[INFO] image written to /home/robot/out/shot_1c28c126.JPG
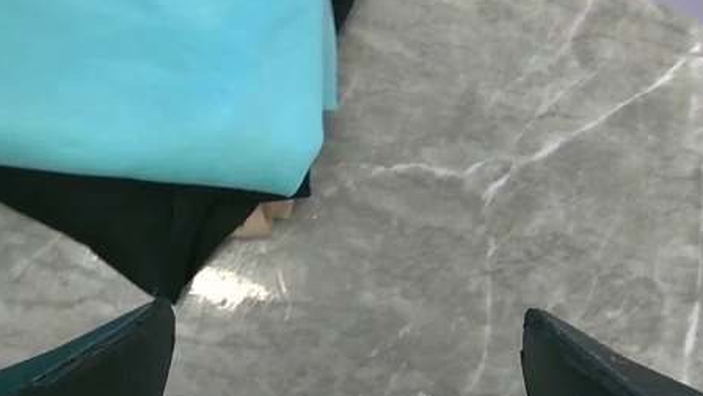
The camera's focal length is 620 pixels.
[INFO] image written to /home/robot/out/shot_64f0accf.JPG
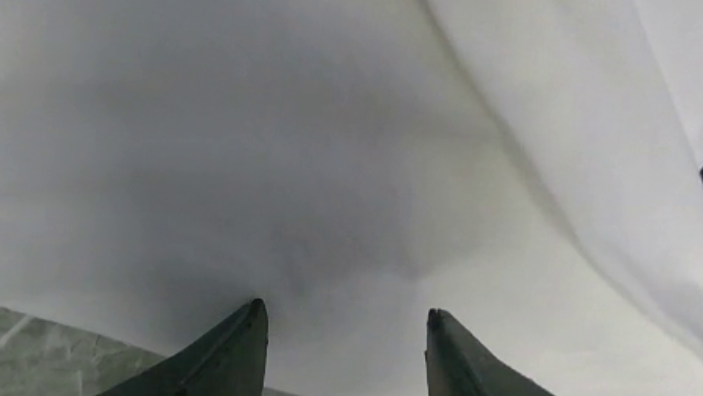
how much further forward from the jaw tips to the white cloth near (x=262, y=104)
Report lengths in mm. Approximately 21 millimeters.
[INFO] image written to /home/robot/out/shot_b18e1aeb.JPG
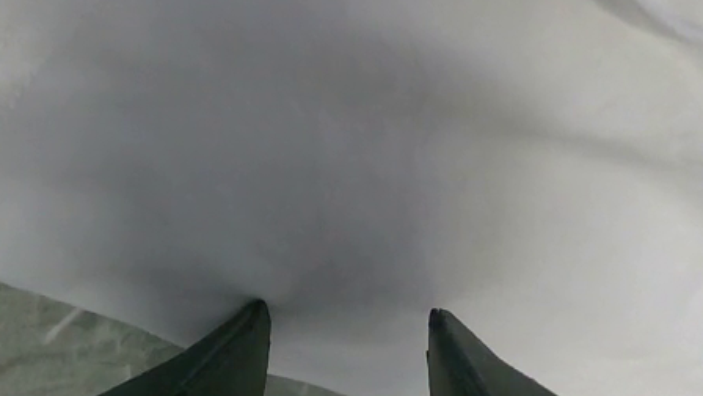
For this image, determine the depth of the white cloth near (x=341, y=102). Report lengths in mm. 123 millimeters or so.
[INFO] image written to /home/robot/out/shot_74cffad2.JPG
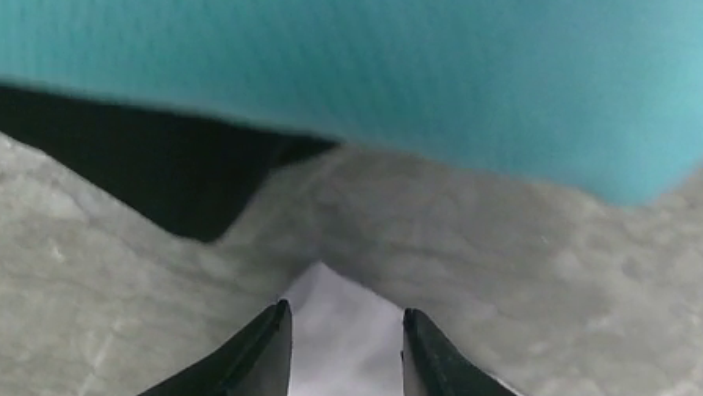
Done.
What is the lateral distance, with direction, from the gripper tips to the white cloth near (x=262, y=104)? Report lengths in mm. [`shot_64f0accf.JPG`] About 16 millimeters to the left, I think.
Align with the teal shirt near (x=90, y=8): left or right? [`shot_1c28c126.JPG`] Looks like left.
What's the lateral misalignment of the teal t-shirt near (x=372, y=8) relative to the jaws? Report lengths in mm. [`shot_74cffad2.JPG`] Around 7 millimeters to the right.
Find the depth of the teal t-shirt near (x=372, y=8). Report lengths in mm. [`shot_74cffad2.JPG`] I'd estimate 49 millimeters.
